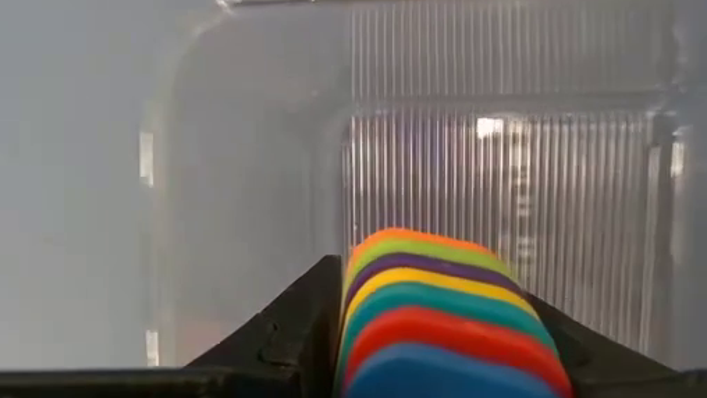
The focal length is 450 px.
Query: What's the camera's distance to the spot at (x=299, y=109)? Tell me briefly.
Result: About 7.4 inches.
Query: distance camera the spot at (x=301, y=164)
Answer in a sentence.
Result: It's about 7.5 inches away.
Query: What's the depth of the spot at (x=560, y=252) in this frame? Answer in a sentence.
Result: The camera is 7.0 inches from the spot at (x=560, y=252).
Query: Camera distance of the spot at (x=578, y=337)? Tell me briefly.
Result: Roughly 2.6 inches from the viewpoint.
